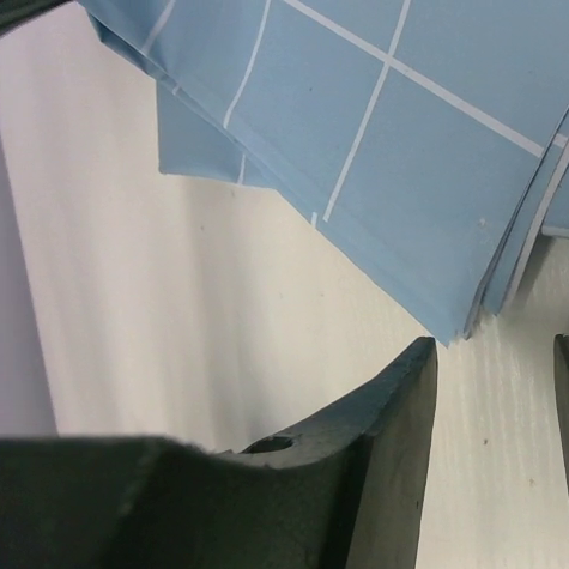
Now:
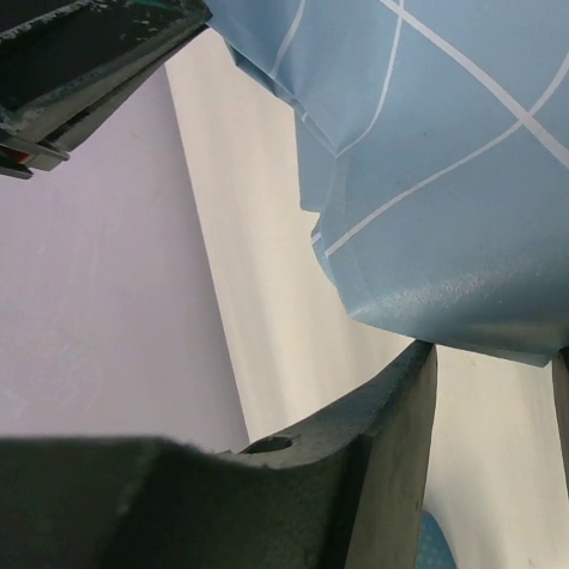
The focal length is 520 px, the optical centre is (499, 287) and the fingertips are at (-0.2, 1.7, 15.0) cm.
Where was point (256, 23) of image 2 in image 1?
[127, 4]
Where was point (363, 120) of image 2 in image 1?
[234, 84]
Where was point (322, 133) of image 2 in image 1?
[196, 103]
